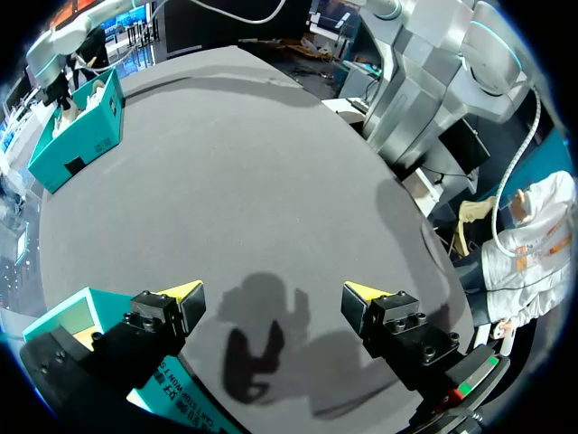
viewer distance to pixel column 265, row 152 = 39.2 cm
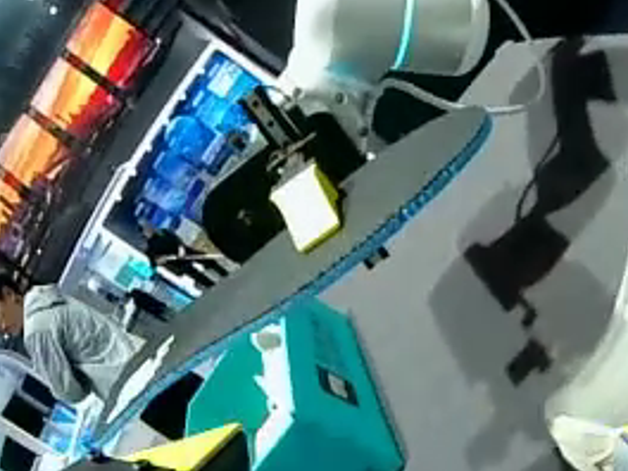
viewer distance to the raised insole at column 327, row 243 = 20.7 cm
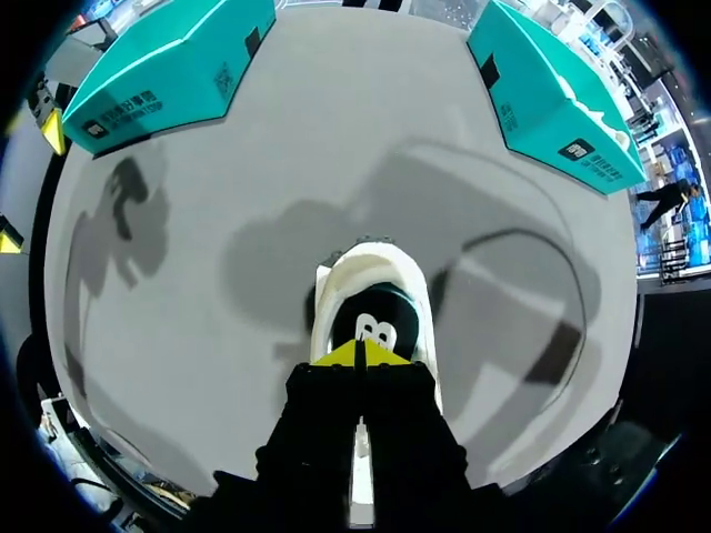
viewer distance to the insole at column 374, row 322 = 15.0 cm
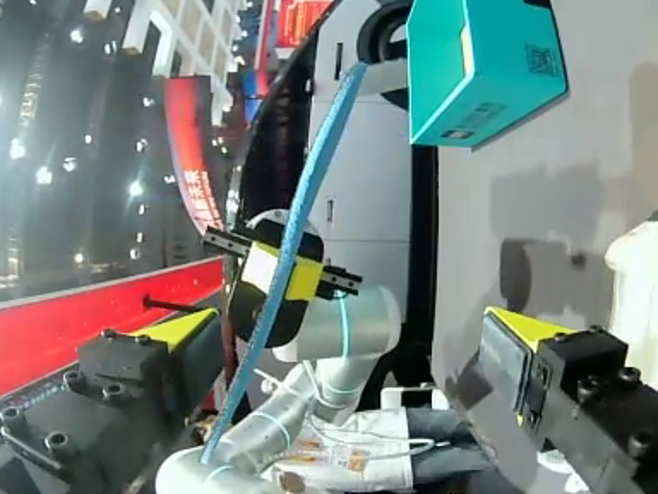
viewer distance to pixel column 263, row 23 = 643.4 cm
